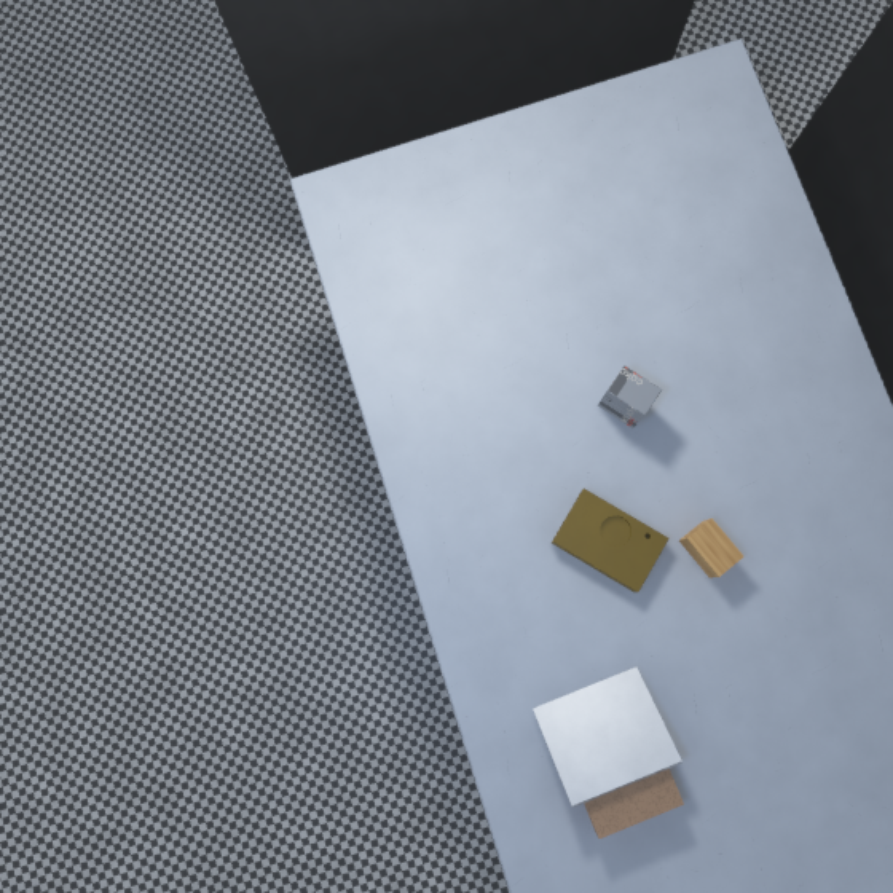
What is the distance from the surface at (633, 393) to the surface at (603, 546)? 17 centimetres.
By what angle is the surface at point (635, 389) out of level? 0 deg.
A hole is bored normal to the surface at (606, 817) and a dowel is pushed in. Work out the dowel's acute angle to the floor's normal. 0 deg.
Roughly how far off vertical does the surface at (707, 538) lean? 89 deg.
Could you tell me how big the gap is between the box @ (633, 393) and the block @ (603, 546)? 9 centimetres.
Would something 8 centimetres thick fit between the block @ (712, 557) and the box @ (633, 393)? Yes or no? Yes.
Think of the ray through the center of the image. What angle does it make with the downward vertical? 9 deg.
